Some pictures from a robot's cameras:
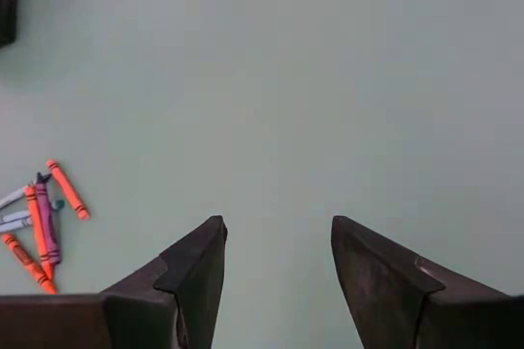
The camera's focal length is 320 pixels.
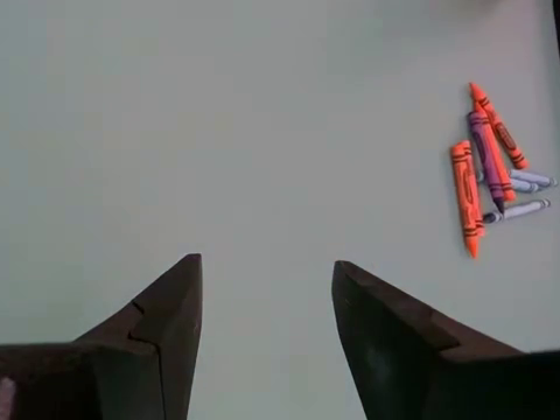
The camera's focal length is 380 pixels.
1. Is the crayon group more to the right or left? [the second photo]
right
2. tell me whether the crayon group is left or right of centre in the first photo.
left
